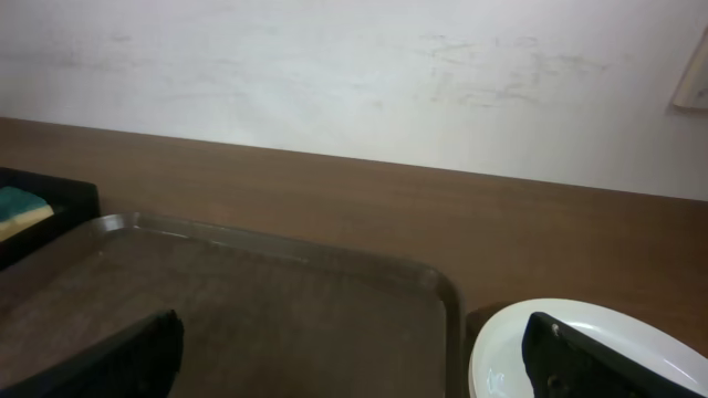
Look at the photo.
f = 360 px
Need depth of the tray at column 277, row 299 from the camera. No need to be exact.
33 centimeters.

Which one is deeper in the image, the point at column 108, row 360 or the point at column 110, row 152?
The point at column 110, row 152.

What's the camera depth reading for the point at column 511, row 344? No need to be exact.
28 centimeters.

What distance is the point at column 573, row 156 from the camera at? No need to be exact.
56 centimeters.

